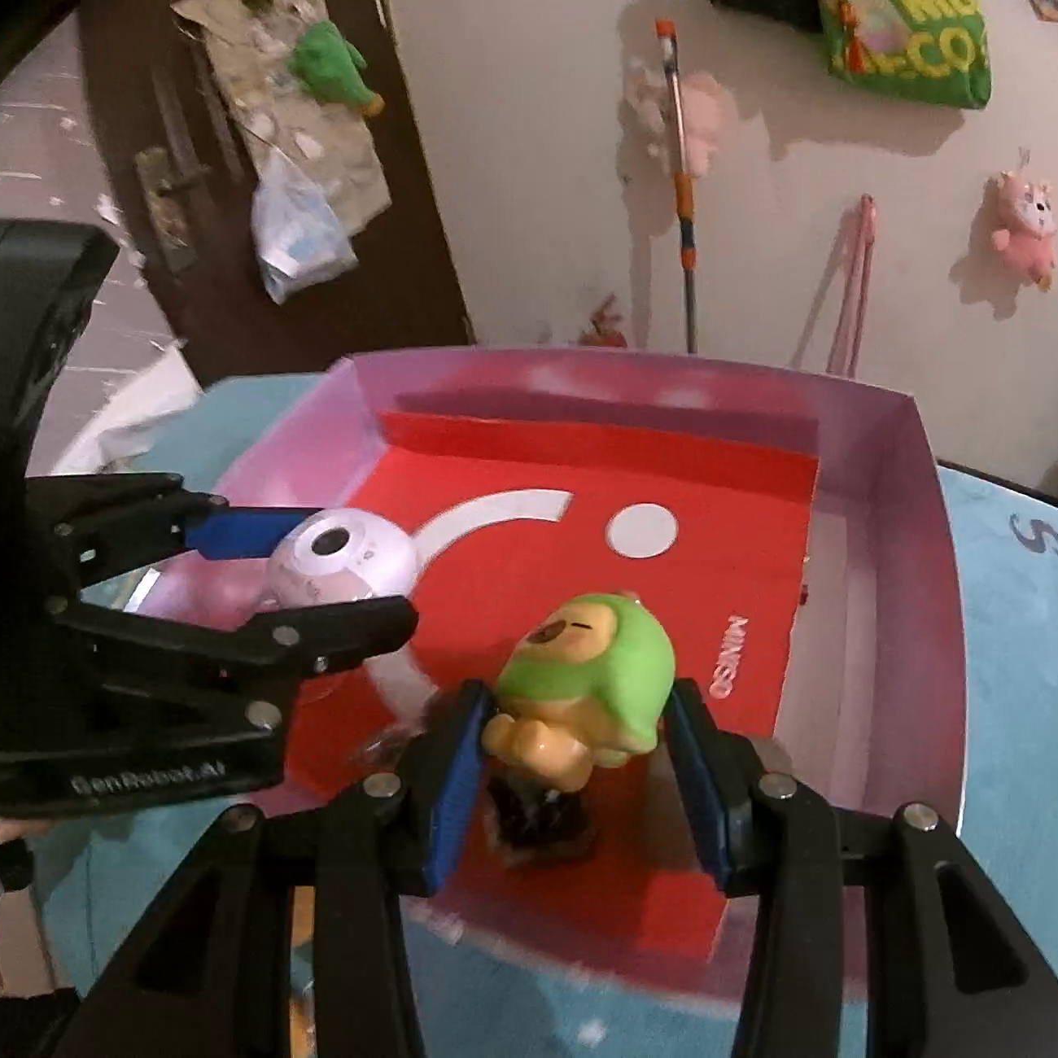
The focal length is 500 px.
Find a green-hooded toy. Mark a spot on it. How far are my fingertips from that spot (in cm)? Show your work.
Where the fingertips would meet: pixel (580, 702), depth ≈ 12.9 cm
Green-hooded toy: pixel (582, 688), depth ≈ 9.9 cm
Forward = object depth − fingertip depth = 9.9 − 12.9 = -3.0 cm
Right of the fingertips ≈ 0.0 cm
Down from the fingertips ≈ -1.1 cm
Distance = √(forward² + right² + down²) = √((-3.0)² + 0.0² + (-1.1)²) = 3.2 cm
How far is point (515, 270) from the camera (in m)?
1.18
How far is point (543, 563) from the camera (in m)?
0.23
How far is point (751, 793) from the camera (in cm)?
7.3
